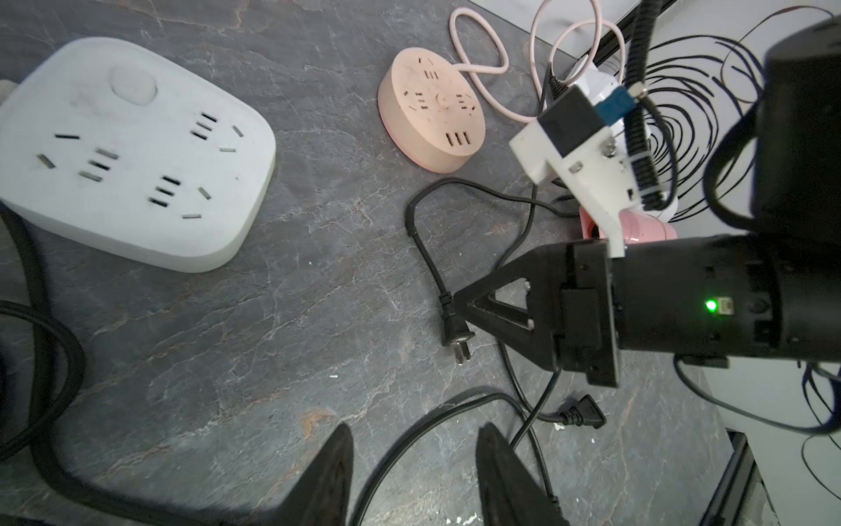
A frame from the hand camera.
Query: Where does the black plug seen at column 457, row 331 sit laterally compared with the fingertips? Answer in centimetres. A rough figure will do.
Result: 3 cm to the right.
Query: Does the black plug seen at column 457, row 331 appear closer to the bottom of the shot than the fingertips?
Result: No.
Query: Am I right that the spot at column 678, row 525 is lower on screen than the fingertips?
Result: Yes.
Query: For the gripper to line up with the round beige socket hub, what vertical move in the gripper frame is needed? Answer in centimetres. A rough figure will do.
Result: 8 cm up.
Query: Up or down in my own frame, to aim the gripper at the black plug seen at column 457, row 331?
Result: Down.
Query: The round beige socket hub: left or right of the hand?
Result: Right.
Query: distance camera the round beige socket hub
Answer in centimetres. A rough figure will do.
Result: About 26 cm.
